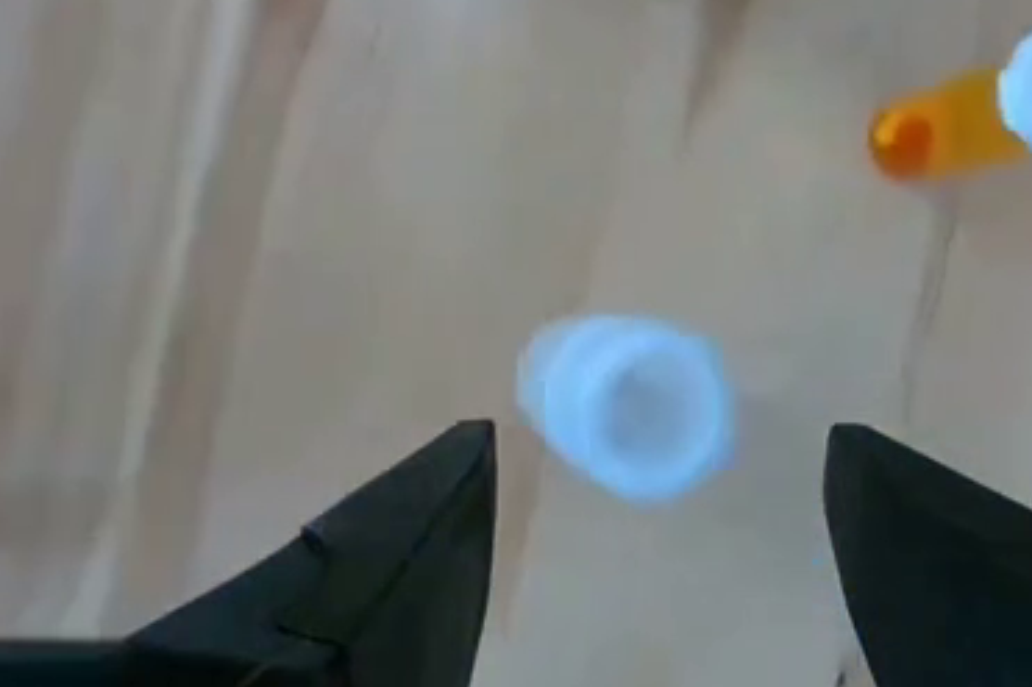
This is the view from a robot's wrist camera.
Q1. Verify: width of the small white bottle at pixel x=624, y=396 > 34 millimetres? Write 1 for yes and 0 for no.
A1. 1

